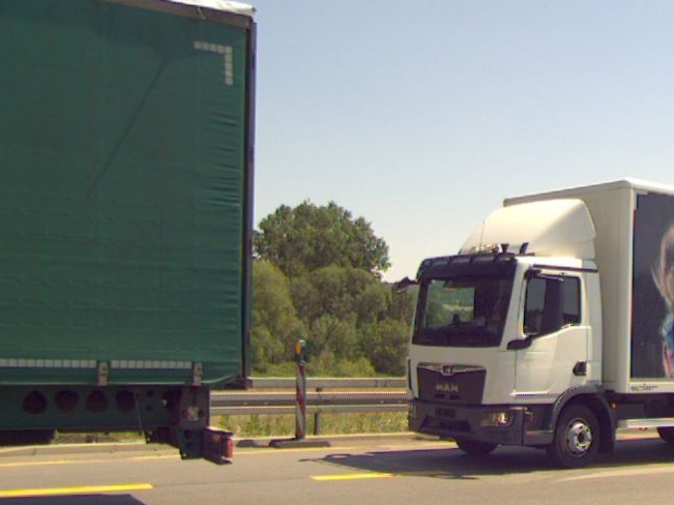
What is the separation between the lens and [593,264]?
1259 centimetres

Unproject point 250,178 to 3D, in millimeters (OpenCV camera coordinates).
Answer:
(-642, -541, 8186)

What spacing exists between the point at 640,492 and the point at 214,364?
4480 mm

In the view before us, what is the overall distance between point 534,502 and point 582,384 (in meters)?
3.39

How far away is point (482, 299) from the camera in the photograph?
1426 centimetres

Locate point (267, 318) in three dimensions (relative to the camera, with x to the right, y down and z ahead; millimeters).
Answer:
(-520, 499, 8116)

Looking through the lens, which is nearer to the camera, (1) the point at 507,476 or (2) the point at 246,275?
(2) the point at 246,275

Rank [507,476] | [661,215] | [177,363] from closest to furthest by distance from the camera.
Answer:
[177,363], [507,476], [661,215]

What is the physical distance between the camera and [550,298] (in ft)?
39.1

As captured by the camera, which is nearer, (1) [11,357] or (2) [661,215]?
(1) [11,357]

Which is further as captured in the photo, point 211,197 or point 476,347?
point 476,347

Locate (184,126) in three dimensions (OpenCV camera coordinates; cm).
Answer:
(-110, -88, 797)

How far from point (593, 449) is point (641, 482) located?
6.88 ft

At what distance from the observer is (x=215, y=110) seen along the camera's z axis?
319 inches

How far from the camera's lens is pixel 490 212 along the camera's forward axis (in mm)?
14074

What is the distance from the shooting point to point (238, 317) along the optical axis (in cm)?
803

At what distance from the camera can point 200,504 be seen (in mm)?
9087

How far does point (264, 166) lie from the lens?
8168 millimetres

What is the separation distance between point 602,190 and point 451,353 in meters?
2.87

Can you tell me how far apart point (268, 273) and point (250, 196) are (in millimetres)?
599

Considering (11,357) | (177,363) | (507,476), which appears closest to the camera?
(11,357)

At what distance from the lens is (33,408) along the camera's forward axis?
793 centimetres

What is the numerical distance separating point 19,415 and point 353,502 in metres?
2.92
